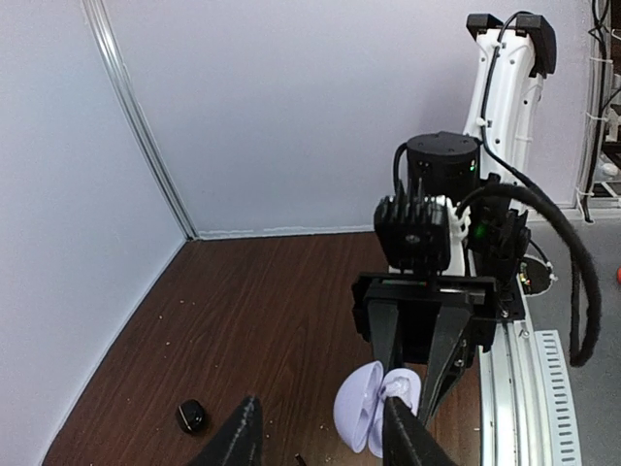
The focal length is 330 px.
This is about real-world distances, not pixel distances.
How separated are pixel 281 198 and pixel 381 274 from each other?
0.575m

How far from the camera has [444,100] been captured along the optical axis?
54.4cm

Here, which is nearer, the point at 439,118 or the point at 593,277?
the point at 593,277

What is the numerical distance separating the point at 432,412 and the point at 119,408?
55.1cm

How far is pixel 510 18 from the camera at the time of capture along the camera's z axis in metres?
0.271

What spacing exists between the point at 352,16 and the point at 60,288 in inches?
30.07

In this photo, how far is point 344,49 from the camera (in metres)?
0.531

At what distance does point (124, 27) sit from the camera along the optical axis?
1.853 feet

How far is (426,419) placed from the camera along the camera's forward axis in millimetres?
150

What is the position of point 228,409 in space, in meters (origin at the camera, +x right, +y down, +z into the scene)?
(-0.135, 0.247, 0.432)

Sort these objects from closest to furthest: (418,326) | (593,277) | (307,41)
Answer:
1. (593,277)
2. (418,326)
3. (307,41)

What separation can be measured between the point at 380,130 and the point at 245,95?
0.292 meters

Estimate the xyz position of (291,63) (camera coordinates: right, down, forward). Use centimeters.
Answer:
(-5.3, -34.8, 56.9)

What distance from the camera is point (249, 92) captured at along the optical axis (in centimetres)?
62.3

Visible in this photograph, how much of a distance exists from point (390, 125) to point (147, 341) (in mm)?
651

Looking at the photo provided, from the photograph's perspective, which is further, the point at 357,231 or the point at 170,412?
the point at 357,231

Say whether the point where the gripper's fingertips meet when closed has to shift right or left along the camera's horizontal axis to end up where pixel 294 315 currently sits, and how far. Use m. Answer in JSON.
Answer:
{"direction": "left", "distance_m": 0.044}

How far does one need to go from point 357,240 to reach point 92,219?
585 millimetres

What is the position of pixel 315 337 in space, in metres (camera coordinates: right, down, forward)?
(-0.005, 0.150, 0.508)

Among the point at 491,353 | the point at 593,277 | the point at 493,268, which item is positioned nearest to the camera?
the point at 593,277

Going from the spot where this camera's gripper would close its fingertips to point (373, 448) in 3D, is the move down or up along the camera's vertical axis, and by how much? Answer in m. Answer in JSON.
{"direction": "down", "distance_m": 0.046}

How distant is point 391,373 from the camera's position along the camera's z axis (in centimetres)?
16.0

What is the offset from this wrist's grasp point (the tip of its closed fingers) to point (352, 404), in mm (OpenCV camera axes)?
(15, 23, 48)

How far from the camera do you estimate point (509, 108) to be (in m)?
0.287

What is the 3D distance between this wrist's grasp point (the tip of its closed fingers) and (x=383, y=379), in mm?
74

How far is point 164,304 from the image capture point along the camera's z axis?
662mm

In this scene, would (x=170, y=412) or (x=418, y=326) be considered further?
(x=170, y=412)
